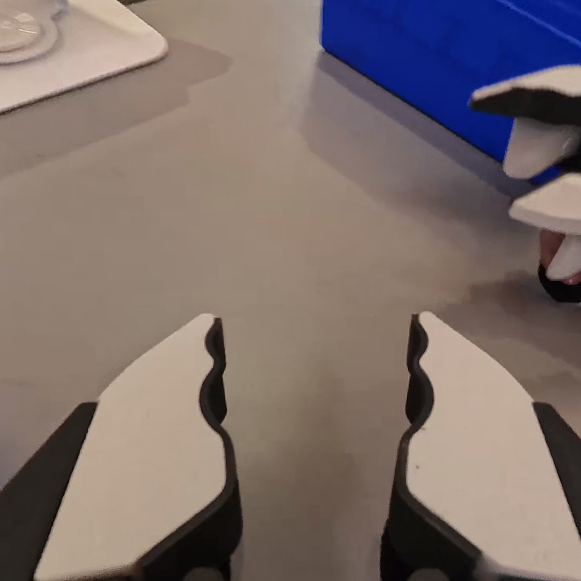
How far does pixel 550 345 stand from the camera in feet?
0.895

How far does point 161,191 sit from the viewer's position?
329mm

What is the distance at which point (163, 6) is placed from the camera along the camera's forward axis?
0.482 m

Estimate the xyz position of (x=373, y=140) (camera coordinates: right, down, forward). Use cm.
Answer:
(7.4, -12.4, 38.6)

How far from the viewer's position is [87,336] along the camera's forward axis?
0.255m

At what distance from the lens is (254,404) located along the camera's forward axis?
236 millimetres

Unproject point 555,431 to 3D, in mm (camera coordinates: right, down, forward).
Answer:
(52, 28, 76)

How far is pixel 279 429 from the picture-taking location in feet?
0.748

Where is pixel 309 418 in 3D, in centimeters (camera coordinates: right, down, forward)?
(1.2, 7.3, 23.3)

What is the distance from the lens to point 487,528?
0.194 feet

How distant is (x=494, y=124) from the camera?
1.204 feet

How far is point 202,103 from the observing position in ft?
1.294
